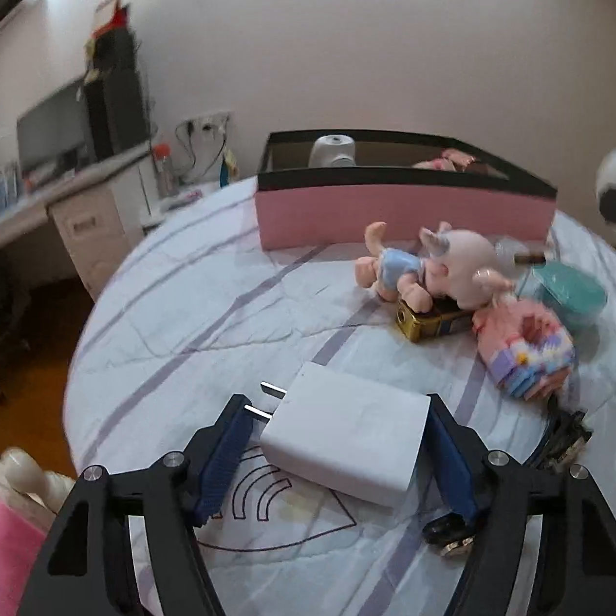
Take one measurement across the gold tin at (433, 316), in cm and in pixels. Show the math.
Actual size: about 1.9 cm
Endpoints: (433, 301), (434, 338)
Size in the image = sqrt((434 - 433)^2 + (338 - 301)^2) = 37 px
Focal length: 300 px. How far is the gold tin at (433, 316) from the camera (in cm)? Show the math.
Distance from the camera = focal length * actual size / size in the image = 300 * 1.9 / 37 = 15.4 cm
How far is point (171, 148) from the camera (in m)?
1.08
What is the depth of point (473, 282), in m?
0.12
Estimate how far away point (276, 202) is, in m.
0.20
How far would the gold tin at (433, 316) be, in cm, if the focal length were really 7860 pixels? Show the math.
Distance from the camera = focal length * actual size / size in the image = 7860 * 1.9 / 37 = 403.6 cm
